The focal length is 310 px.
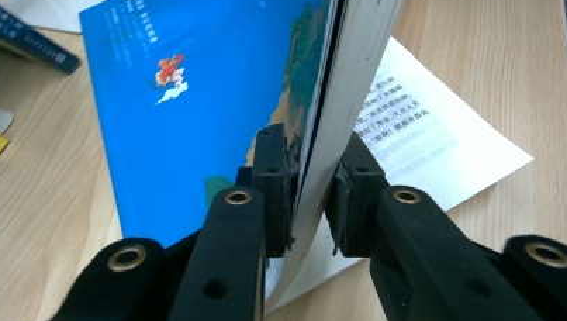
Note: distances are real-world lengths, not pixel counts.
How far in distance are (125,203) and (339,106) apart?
0.479 ft

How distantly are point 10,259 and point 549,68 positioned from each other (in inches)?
12.81

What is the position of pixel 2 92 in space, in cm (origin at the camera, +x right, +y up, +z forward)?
(-22.4, 5.4, 24.2)

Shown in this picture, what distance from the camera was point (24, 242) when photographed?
17.3 centimetres

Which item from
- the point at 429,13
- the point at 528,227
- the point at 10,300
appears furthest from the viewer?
the point at 429,13

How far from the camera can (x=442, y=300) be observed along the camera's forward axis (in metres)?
0.048

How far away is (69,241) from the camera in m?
0.169

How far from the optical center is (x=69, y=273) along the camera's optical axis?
160 millimetres

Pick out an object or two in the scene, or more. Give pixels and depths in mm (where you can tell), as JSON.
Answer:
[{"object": "book", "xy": [197, 96]}, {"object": "loose printed page", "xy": [436, 138], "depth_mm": 165}]

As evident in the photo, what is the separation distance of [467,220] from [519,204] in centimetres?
2.6

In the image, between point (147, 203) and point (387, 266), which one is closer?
point (387, 266)

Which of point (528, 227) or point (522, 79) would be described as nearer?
point (528, 227)

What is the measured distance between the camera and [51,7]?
0.289 m

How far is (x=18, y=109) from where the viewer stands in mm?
229

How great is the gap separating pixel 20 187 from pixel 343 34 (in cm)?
22.6

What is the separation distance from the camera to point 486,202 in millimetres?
145

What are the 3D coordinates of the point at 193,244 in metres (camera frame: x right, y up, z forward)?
(-0.021, -0.020, 0.073)

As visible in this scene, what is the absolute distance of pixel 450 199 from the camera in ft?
0.487
